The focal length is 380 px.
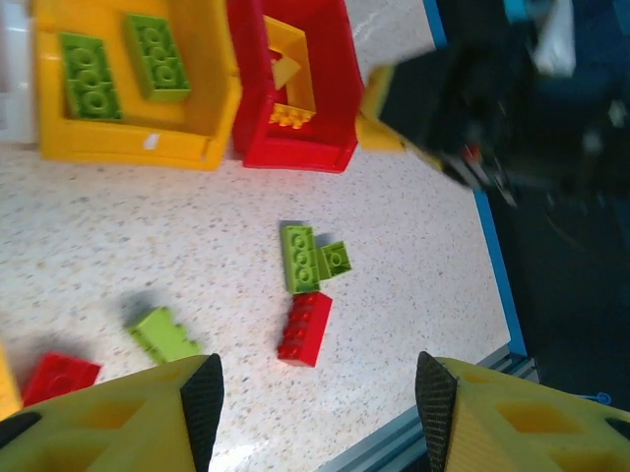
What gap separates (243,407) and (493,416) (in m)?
0.28

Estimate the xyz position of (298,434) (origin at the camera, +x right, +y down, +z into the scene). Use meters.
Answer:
(-0.014, 0.175, 0.336)

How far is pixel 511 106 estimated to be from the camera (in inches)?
7.01

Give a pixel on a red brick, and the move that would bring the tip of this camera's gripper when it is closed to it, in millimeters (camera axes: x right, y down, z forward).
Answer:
[305, 329], offset (-9, 47, 236)

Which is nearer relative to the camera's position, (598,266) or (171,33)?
(171,33)

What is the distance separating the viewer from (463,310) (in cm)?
54.7

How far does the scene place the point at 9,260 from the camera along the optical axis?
23.4 cm

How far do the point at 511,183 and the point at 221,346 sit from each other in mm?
240

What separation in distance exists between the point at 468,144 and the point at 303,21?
295 mm

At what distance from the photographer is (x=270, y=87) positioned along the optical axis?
29.6cm

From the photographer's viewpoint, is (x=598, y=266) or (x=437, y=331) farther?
(x=598, y=266)

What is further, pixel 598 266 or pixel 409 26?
pixel 409 26

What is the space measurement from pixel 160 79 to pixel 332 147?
0.16 metres

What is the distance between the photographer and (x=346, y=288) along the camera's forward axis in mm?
411

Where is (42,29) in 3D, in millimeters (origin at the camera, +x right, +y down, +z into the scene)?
(-145, -110, 202)

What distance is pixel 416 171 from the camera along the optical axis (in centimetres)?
54.9

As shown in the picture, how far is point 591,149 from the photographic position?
0.17 metres

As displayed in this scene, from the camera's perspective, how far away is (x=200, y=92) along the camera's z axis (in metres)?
0.31
